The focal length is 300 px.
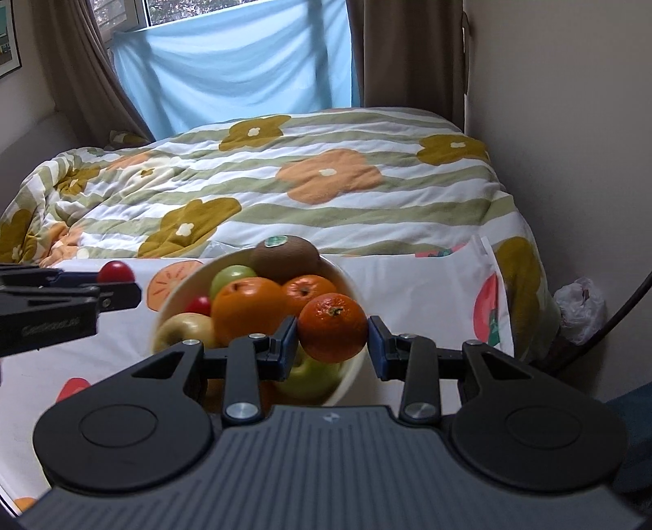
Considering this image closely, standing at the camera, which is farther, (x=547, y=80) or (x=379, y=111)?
(x=379, y=111)

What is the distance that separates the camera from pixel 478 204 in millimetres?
629

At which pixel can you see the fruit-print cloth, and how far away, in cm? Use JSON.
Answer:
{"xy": [428, 285], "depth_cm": 29.5}

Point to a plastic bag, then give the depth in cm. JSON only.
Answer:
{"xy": [579, 306], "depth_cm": 51.1}

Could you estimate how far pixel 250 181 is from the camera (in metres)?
0.830

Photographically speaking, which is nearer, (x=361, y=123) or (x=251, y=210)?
(x=251, y=210)

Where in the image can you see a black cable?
[628, 310]

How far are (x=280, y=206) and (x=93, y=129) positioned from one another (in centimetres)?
152.9

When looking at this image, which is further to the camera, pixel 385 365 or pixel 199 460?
pixel 385 365

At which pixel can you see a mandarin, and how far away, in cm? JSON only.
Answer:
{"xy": [332, 326], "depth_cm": 12.5}

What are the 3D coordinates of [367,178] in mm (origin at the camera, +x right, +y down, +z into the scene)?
(99, -188, 784)

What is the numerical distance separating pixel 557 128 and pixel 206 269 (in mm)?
856

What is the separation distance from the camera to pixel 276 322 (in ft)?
0.658

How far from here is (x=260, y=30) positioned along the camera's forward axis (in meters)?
1.153

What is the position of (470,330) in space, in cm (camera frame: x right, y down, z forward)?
(12.7, 7.2, 24.8)

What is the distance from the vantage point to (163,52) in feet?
3.813

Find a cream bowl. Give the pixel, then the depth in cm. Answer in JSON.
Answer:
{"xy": [348, 286], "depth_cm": 26.4}

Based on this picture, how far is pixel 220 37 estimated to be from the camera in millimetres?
1157

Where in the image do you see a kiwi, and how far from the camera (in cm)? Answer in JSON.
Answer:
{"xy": [285, 255], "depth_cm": 26.5}

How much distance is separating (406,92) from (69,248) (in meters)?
1.498

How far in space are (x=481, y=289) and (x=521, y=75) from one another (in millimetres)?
840

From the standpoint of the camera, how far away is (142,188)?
0.919m

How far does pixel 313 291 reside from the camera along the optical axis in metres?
0.244
